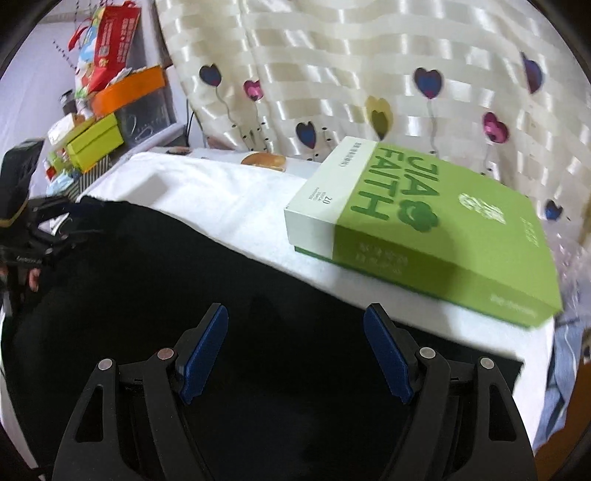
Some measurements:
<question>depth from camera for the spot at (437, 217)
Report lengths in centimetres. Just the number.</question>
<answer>13.6</answer>
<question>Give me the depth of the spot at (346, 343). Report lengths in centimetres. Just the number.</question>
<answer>13.4</answer>
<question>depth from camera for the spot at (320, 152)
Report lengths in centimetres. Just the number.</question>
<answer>35.4</answer>
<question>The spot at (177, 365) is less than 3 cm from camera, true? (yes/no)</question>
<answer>No</answer>
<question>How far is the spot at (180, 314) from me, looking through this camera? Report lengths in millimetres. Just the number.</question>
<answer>154</answer>
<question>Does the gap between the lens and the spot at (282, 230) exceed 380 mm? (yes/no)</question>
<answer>No</answer>
